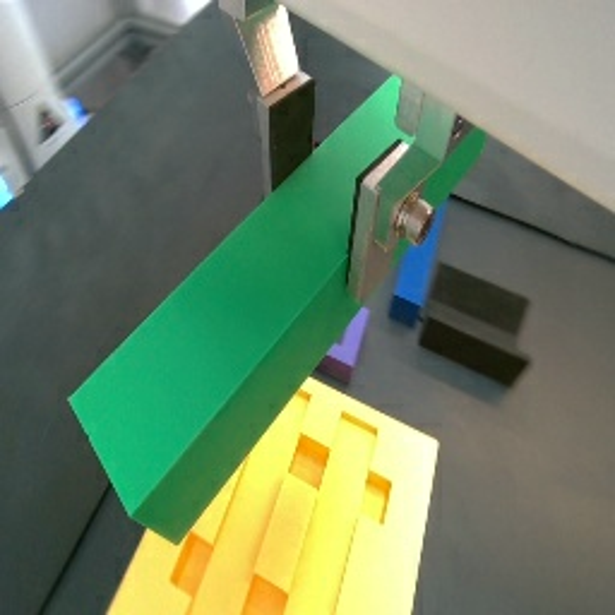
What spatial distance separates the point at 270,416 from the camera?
14.9 cm

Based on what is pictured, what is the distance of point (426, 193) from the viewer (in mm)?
176

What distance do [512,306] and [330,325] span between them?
16.51 inches

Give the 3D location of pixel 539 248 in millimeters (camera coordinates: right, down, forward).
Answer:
(363, -70, 566)

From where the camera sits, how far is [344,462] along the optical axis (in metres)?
0.371

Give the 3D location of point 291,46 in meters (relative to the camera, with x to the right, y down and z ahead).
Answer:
(-0.003, -0.074, 0.140)

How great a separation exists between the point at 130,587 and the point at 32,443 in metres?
0.142

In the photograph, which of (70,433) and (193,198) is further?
(193,198)

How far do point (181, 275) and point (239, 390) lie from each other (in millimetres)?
385

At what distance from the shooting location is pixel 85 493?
1.236 feet

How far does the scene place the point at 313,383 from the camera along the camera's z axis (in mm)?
399

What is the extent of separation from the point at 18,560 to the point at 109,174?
30.1cm

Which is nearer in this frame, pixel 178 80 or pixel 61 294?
pixel 61 294

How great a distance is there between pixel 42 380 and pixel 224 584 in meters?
0.227

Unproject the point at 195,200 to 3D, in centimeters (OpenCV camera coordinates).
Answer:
(-14.0, -11.1, 50.4)

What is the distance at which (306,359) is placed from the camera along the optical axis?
15.2 centimetres

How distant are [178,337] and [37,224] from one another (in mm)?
335

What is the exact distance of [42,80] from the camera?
471mm

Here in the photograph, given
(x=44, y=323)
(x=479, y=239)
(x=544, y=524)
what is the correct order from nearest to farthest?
(x=44, y=323), (x=544, y=524), (x=479, y=239)

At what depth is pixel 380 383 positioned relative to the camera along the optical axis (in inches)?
18.16

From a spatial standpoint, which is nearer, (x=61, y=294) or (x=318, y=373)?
(x=61, y=294)

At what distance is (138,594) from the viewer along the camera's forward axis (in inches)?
12.12

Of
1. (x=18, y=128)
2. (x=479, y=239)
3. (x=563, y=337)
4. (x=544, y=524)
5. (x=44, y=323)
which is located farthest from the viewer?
(x=479, y=239)
